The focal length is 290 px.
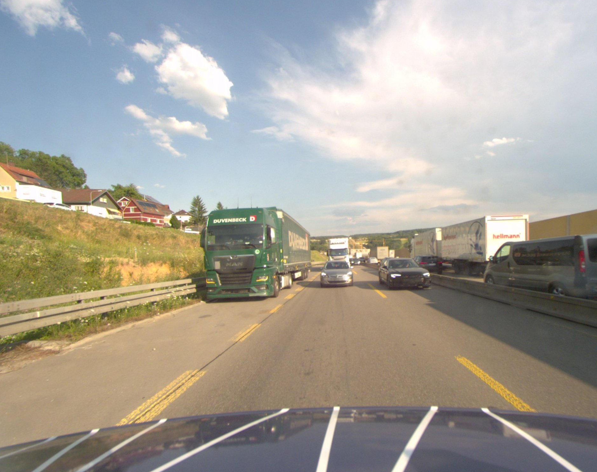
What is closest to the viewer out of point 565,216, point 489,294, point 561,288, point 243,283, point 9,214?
point 561,288

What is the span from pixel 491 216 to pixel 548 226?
11.3m

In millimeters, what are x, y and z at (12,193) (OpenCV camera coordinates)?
(-48865, -6917, 58643)

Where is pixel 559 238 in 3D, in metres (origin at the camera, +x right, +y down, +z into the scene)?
(20.52, 0.10, 20.07)

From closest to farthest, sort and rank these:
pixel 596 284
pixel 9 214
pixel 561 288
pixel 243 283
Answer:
pixel 596 284 → pixel 561 288 → pixel 243 283 → pixel 9 214

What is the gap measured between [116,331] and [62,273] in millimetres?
5636

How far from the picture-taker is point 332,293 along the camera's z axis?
43.7 ft

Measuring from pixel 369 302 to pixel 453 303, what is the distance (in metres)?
2.83

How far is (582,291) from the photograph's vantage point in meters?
6.07

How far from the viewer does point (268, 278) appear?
11045mm

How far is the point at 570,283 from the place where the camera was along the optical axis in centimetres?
625

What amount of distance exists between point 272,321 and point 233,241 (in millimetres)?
6152

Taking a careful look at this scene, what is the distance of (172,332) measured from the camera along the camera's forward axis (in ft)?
24.0

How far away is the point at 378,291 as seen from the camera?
43.6ft

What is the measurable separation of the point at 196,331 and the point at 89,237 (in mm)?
35694

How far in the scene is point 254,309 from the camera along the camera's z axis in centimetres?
1007

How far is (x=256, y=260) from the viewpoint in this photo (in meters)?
10.9

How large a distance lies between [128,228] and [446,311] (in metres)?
48.8

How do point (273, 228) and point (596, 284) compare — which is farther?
point (273, 228)

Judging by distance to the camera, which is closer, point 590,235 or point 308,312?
point 308,312

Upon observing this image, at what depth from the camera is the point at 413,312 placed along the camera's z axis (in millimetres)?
7817

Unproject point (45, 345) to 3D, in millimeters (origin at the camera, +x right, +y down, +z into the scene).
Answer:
(-5030, 2255, 6416)
